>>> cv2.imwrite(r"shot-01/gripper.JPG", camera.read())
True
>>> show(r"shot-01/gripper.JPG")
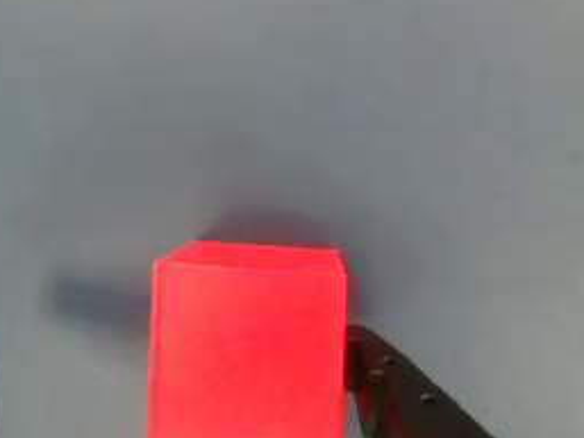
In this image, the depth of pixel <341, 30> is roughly 14.1cm.
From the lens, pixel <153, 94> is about 14.0cm away.
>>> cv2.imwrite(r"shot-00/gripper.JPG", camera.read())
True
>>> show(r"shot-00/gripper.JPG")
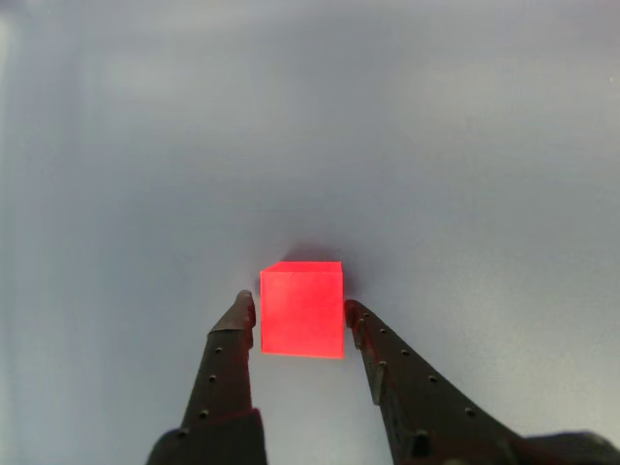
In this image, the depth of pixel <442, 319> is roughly 14.0cm.
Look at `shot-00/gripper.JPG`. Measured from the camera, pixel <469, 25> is 12.8cm away.
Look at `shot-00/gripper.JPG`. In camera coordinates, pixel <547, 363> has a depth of 13.8cm.
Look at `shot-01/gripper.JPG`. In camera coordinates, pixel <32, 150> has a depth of 14.0cm.
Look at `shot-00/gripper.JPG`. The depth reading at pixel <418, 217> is 13.6cm.
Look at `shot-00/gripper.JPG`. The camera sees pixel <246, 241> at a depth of 14.4cm.
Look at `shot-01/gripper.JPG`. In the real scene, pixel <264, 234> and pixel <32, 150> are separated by 6.5cm, point to point.
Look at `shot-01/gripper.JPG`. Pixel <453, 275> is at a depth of 15.1cm.
